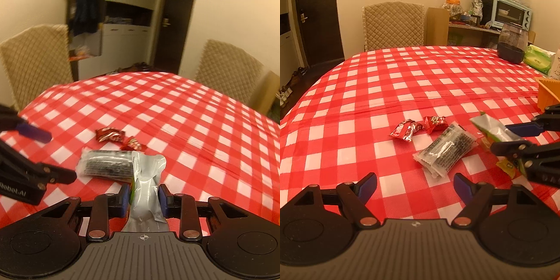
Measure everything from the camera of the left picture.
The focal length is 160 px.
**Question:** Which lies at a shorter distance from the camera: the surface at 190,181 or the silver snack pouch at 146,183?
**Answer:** the silver snack pouch at 146,183

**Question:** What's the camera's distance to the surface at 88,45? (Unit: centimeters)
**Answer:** about 193.8cm

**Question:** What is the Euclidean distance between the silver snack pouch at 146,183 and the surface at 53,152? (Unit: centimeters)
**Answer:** about 16.4cm

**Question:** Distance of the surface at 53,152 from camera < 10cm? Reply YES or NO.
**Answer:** NO

